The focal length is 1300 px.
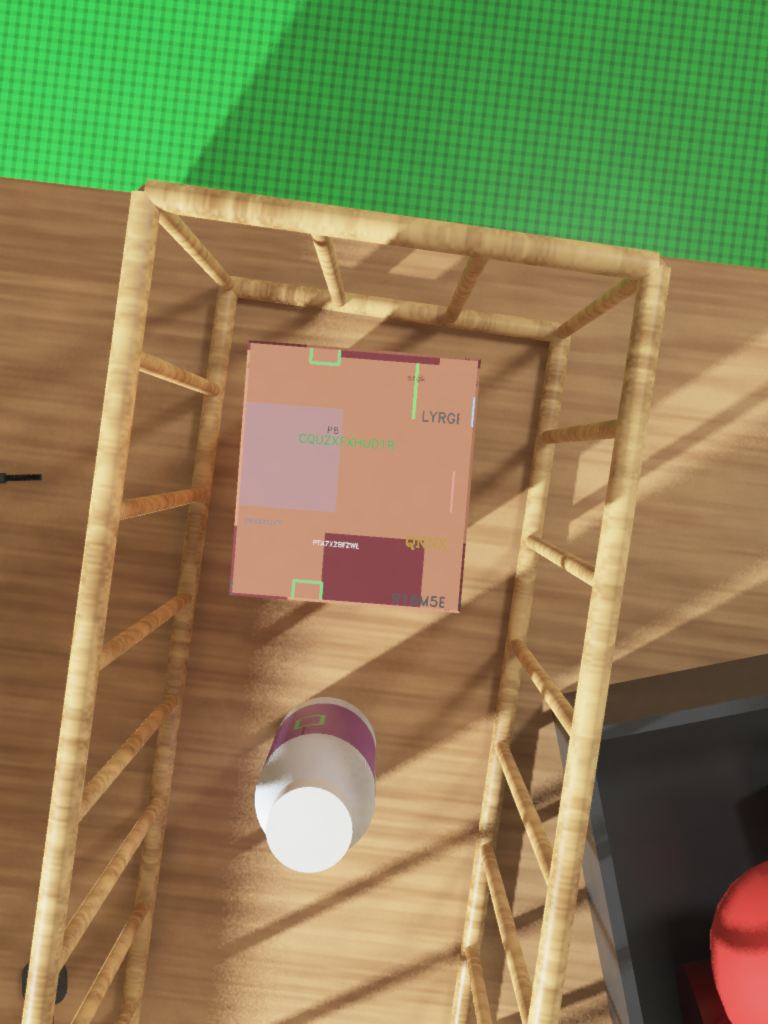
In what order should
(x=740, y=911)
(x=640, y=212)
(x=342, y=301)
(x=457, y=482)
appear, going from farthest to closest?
(x=640, y=212) > (x=342, y=301) > (x=740, y=911) > (x=457, y=482)

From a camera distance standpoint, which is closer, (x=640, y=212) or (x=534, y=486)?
(x=534, y=486)

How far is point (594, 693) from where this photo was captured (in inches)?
14.57

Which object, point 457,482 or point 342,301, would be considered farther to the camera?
point 342,301

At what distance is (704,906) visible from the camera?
57.8cm

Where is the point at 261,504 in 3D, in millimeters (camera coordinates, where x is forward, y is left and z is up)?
(349, 33, 2)

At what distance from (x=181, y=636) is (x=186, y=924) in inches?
5.17

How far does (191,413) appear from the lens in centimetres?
57.2

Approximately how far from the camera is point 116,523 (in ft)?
1.216

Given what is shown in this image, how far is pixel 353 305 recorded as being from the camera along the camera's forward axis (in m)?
0.560

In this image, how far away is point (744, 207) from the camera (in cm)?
140.1

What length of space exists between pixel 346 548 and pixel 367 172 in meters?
1.115

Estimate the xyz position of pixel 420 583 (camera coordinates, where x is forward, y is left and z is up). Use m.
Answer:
(0.350, -0.010, -0.019)

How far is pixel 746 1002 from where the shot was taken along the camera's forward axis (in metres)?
0.472

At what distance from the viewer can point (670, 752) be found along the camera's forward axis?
0.575 m

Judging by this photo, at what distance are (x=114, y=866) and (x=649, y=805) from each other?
239mm

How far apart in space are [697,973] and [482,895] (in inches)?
3.75
